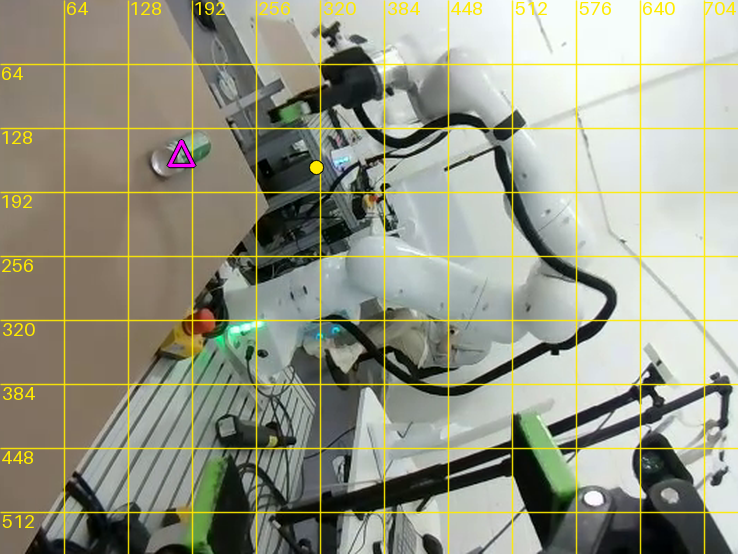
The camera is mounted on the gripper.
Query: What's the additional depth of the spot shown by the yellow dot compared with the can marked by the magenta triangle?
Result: approx. 1.79 metres
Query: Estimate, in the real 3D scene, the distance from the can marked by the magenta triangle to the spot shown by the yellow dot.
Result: approx. 1.82 metres
